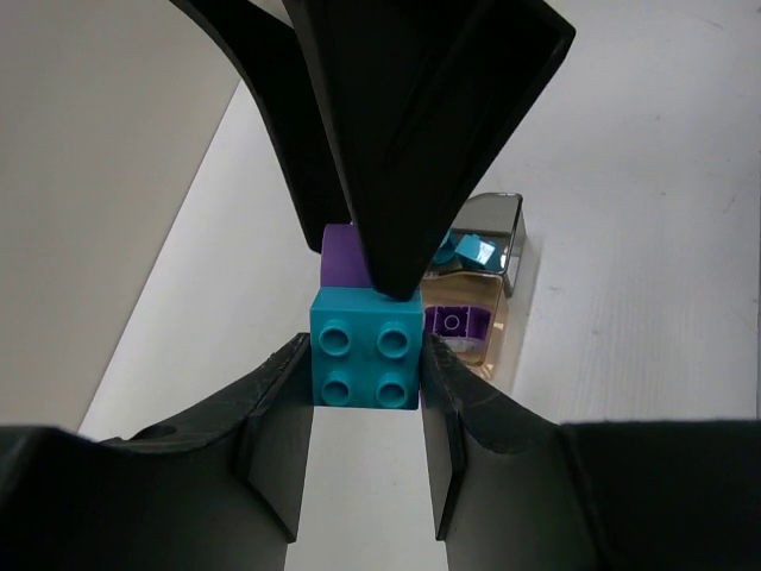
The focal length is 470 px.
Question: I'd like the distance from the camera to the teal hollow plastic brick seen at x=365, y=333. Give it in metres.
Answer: 0.129

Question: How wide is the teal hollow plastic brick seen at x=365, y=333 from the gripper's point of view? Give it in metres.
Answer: 0.030

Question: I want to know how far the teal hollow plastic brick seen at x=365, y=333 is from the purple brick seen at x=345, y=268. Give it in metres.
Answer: 0.027

